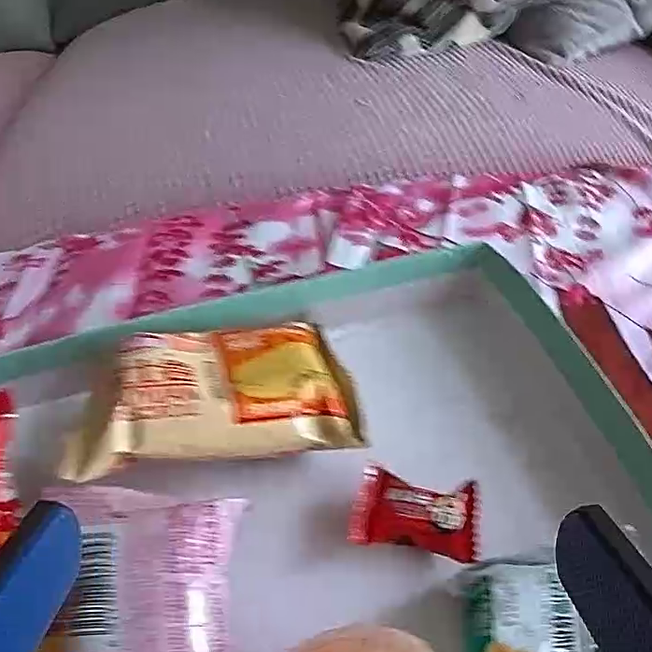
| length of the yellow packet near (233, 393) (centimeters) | 9 |
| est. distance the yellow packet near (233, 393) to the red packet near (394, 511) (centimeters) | 6 |
